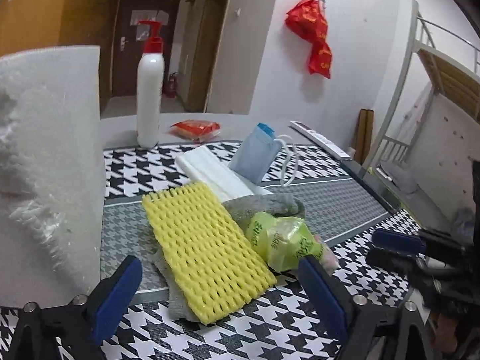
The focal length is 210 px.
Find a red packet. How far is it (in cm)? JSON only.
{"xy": [196, 128], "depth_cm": 33.4}
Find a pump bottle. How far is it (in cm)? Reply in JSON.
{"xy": [150, 100], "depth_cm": 25.0}
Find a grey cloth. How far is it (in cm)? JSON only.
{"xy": [264, 204], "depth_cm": 19.0}
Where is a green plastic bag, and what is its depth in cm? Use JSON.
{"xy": [281, 242], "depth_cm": 14.0}
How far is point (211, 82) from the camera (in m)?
1.839
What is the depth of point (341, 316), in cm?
6.1
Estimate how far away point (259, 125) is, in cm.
20.6
